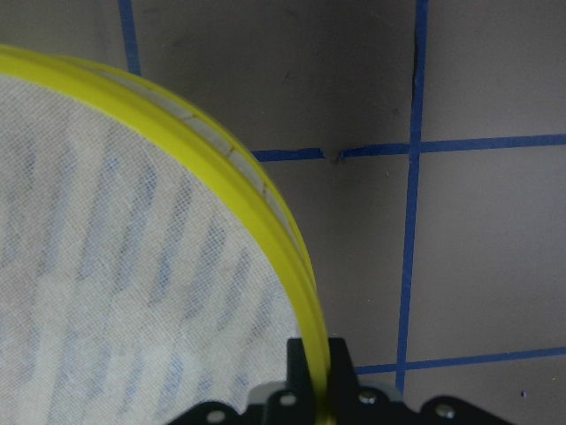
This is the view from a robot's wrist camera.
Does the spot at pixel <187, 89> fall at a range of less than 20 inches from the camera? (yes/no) Yes
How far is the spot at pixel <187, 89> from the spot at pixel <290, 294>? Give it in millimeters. It's about 264 millimeters.
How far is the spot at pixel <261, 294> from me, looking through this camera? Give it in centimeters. I'd say 15.4 centimeters.
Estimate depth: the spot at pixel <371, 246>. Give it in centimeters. Maybe 39.9 centimeters.
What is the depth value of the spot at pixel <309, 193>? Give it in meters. Looks like 0.377 meters.
